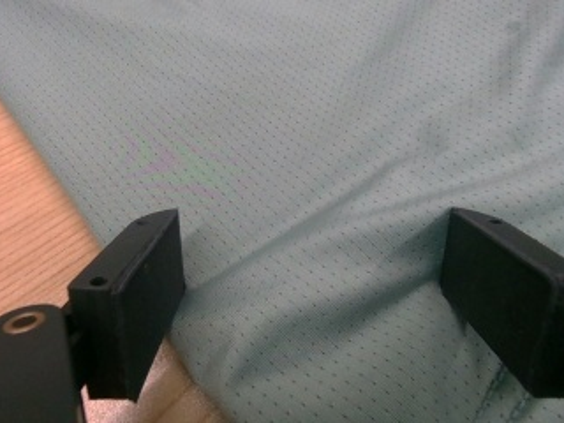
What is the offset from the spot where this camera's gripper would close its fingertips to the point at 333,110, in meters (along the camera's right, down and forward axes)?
(0.008, -0.037, 0.004)

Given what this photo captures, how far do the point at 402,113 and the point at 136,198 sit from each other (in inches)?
3.21

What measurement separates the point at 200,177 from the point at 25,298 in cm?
5.6

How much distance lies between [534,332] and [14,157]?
0.463 feet

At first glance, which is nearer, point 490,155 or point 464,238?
point 464,238

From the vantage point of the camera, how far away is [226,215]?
0.098 metres

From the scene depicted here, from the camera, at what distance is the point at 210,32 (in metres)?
0.133

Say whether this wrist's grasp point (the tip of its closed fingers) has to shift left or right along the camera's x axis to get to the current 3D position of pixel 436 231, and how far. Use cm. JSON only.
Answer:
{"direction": "right", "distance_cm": 3.0}

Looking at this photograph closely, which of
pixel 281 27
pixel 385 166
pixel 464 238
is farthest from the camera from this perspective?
pixel 281 27

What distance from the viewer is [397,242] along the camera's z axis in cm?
9.3

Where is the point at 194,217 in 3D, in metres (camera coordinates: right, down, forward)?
(-0.022, 0.002, 0.097)

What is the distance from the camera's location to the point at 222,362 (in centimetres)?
8.0

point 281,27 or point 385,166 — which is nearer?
point 385,166

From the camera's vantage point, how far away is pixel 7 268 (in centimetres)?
10.2

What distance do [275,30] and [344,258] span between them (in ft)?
0.297

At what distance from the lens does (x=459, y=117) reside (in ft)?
0.380

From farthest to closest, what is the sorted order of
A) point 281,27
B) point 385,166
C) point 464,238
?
point 281,27
point 385,166
point 464,238

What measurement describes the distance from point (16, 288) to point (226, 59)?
0.093m

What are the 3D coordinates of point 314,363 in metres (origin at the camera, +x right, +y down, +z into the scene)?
(0.007, 0.032, 0.081)

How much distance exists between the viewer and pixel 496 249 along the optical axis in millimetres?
73

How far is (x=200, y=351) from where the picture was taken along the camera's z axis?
0.268 ft

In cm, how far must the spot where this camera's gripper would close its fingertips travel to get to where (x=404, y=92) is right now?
5.5

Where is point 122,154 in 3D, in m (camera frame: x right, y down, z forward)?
(-0.044, -0.016, 0.105)

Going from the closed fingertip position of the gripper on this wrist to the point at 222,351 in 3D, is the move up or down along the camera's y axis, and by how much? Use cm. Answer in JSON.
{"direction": "down", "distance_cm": 2.3}

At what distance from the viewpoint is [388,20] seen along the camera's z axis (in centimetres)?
14.4

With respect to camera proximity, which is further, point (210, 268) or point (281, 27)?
point (281, 27)
